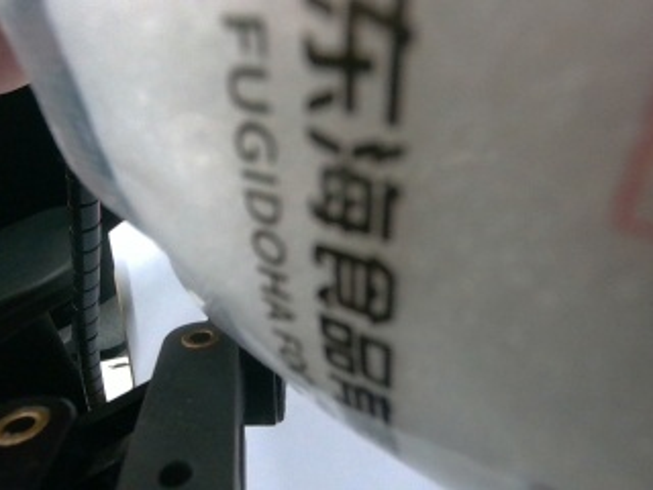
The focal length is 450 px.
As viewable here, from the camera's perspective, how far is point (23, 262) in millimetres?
262

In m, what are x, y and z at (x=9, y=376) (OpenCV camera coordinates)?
(-0.196, 0.081, 0.268)

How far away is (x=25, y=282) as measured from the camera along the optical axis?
0.247m

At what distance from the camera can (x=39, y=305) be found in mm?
250

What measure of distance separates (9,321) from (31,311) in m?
0.012

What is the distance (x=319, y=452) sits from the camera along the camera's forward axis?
20.8 cm

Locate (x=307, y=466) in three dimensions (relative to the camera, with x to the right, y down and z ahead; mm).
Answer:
(-9, 103, 206)

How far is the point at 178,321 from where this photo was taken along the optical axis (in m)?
0.304

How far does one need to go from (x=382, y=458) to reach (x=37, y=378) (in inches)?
8.89

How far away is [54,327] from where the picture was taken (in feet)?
0.908

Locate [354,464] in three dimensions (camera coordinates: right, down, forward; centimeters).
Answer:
(1.2, 9.8, 19.8)

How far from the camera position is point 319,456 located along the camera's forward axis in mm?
207

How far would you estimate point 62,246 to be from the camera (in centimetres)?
26.6

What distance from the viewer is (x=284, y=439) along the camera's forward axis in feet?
0.718
